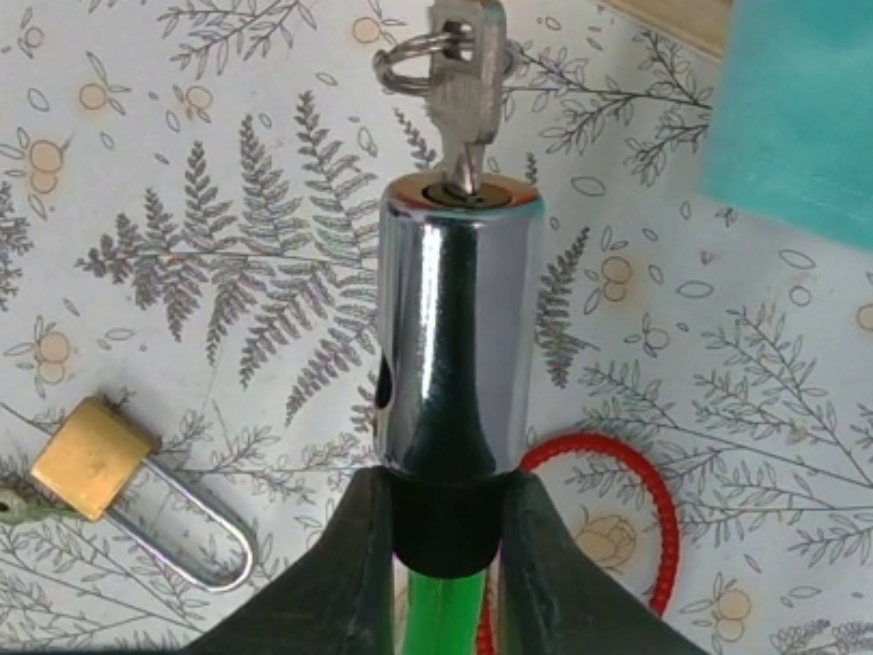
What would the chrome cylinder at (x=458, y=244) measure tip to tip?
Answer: It comes to about 4.1 cm.
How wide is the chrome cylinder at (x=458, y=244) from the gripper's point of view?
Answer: 2.2 cm, roughly.
